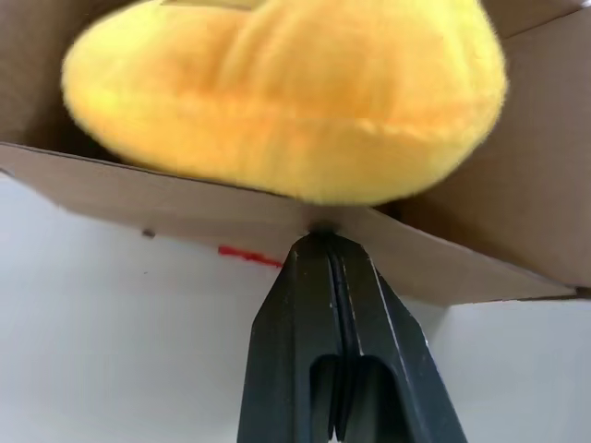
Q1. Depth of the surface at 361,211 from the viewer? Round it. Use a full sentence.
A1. From the lens, the surface at 361,211 is about 7cm away.

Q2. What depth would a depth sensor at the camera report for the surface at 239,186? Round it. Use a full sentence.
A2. The depth of the surface at 239,186 is 7cm.

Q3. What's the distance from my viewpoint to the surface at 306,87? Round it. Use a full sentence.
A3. In camera coordinates, the surface at 306,87 has a depth of 6cm.

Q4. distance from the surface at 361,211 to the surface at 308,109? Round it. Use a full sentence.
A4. The 3D distance between the surface at 361,211 and the surface at 308,109 comes to 2cm.

